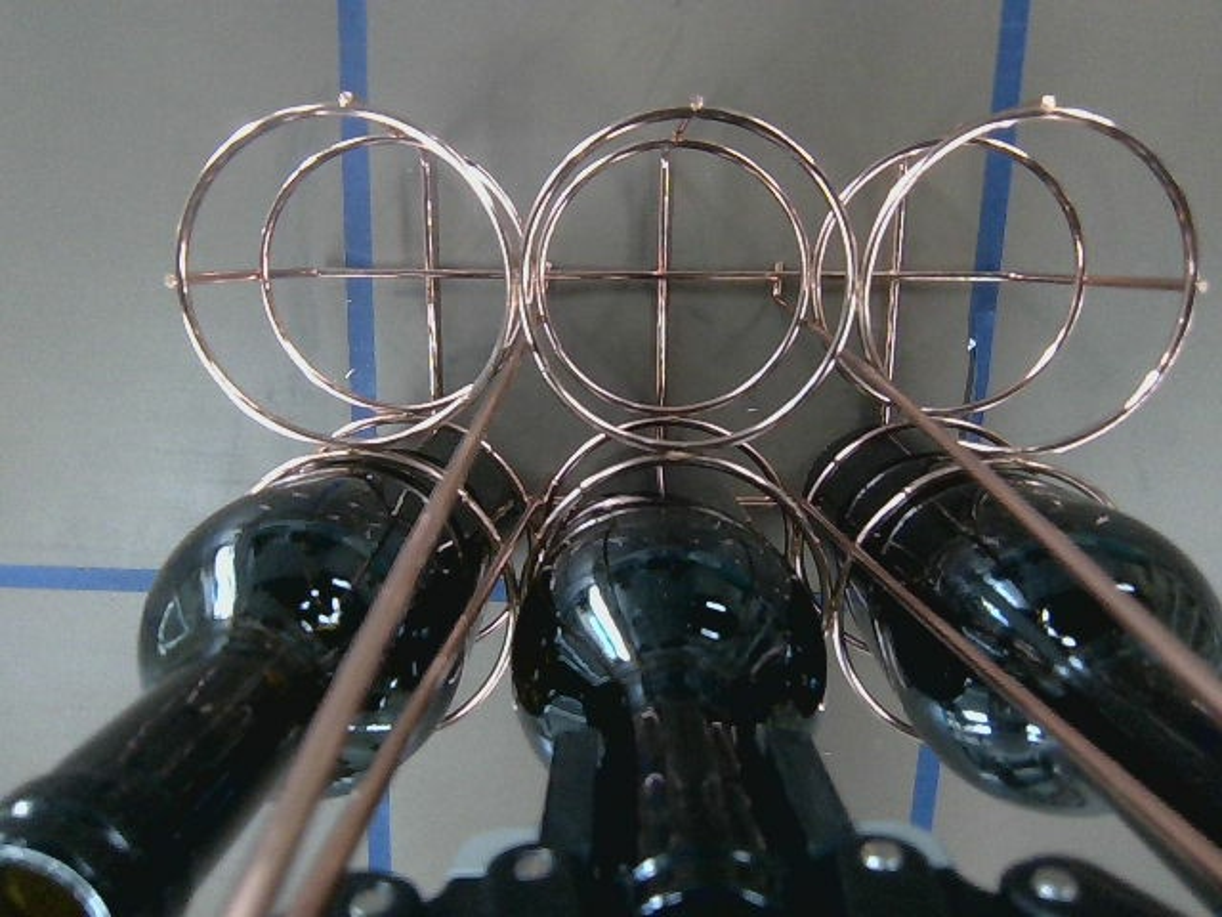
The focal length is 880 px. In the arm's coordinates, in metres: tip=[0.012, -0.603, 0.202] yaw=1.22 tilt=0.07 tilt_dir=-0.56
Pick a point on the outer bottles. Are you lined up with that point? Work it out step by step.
Outer bottles: pixel (287, 610)
Where the gripper would land: (653, 523)
Error right in the picture ≈ -0.077 m
Error up in the picture ≈ 0.027 m (measured parallel to the ground, though from here the point appears below the landing spot)
Picture right, in the arm's axes = (cos(yaw), sin(yaw)) = (cos(1.22), sin(1.22)) = (0.344, 0.939)
Picture up, in the arm's axes = (-sin(yaw), cos(yaw)) = (-0.939, 0.344)
Move = error right * picture right + error up * picture up = -0.077 * (0.344, 0.939) + 0.027 * (-0.939, 0.344) = (-0.052, -0.063) m
Target = tip + move = (0.012, -0.603) + (-0.052, -0.063) = (-0.040, -0.666) m
Distance to move = sqrt((-0.052)^2 + (-0.063)^2) = 0.082 m
Lined up (within 0.02 m)? 0.082 >= 0.02, so no
